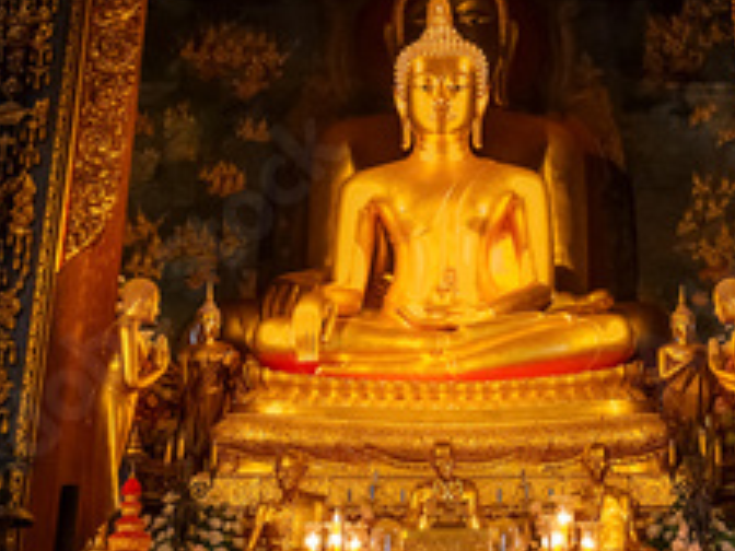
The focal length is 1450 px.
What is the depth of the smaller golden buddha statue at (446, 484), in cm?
515.2
